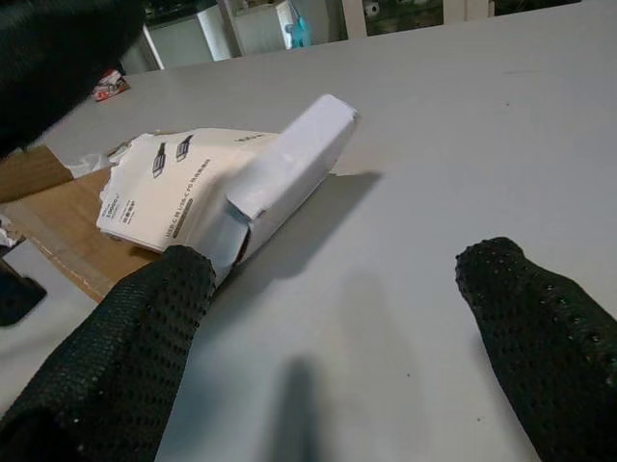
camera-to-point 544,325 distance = 6.7 centimeters
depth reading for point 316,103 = 19.6 centimeters
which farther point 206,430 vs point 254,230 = Point 254,230
